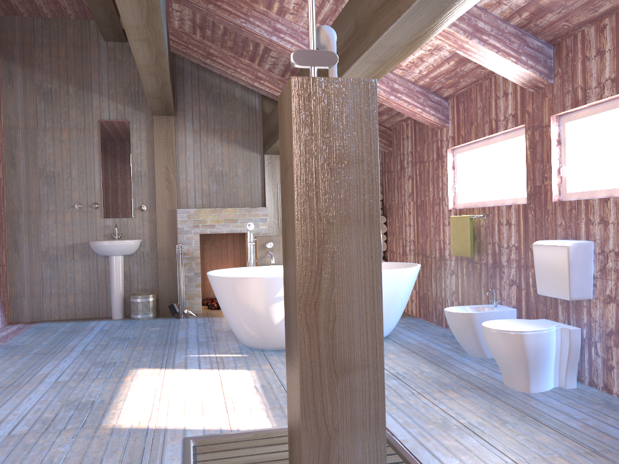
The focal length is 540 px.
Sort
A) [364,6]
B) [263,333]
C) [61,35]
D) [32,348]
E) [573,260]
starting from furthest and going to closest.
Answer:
[61,35] → [32,348] → [263,333] → [573,260] → [364,6]

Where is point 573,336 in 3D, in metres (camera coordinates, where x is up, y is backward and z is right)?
(-0.63, -3.25, 1.60)

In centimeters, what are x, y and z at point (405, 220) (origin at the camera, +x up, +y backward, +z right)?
(13, -625, 112)

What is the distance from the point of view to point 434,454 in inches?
95.6

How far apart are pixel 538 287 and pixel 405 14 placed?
2.08 meters

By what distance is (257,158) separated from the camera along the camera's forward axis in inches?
275

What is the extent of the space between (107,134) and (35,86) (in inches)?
38.6

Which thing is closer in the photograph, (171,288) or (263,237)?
(263,237)

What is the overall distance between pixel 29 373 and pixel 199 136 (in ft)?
12.0

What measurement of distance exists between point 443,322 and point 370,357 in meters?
3.97

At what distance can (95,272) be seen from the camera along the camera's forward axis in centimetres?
655

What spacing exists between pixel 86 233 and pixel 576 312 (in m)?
5.42

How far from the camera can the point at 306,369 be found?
1537 mm

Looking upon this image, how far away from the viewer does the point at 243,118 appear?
6935mm

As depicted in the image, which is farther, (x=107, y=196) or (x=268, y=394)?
(x=107, y=196)

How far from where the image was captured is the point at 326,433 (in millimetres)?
1549

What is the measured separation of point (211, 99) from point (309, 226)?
5705mm

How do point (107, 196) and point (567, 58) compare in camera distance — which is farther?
point (107, 196)

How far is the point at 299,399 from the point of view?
5.07 ft

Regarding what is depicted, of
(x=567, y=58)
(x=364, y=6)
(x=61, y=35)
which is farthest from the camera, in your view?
(x=61, y=35)

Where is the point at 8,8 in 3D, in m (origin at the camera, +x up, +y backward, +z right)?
(2.56, -6.13, -3.44)

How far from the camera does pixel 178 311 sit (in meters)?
6.38

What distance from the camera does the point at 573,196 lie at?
11.6 feet
